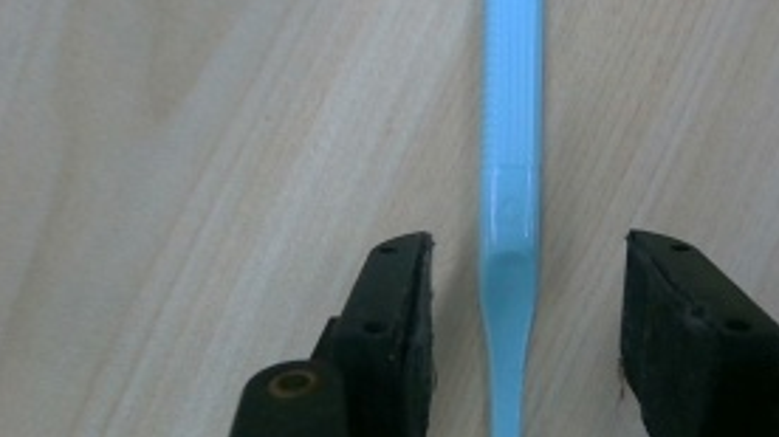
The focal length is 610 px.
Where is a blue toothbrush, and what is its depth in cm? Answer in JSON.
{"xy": [509, 224], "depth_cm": 12.9}
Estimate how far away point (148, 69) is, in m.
0.131
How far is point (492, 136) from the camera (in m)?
0.129
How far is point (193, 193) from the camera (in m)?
0.131
